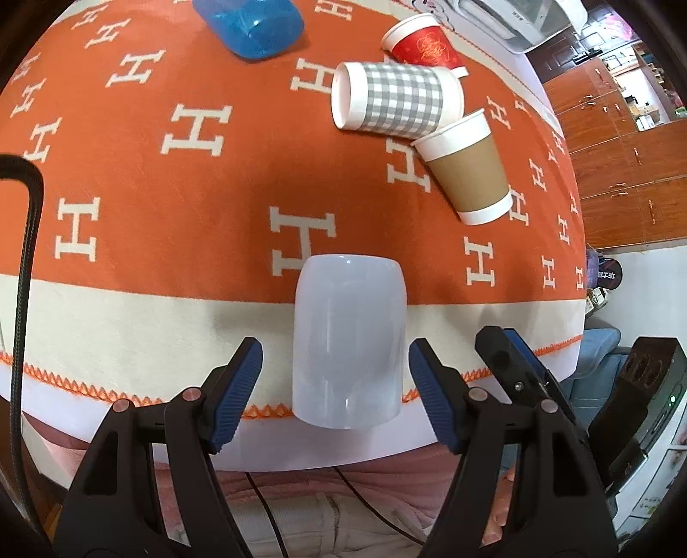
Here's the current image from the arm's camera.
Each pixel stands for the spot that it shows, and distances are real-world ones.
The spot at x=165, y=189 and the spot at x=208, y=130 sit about 53 mm from each other.
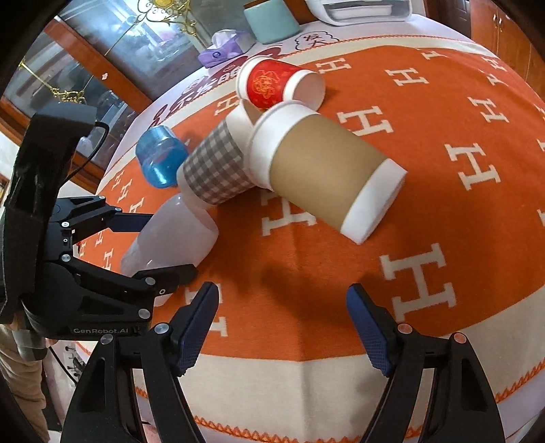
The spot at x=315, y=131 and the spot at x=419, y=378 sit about 122 mm from each other.
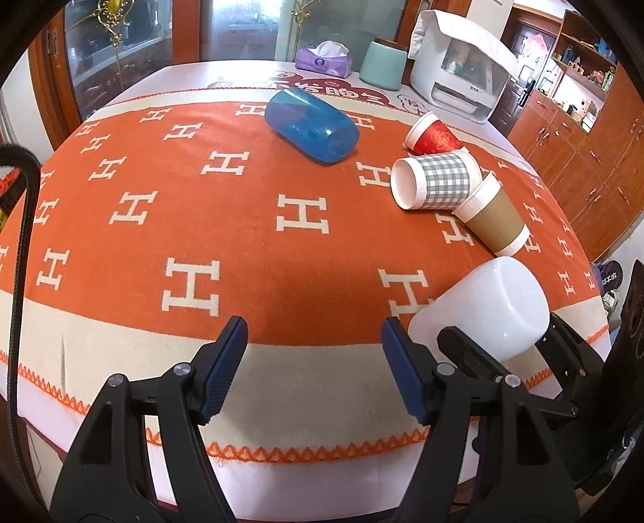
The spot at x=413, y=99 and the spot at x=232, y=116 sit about 491 mm from each other.
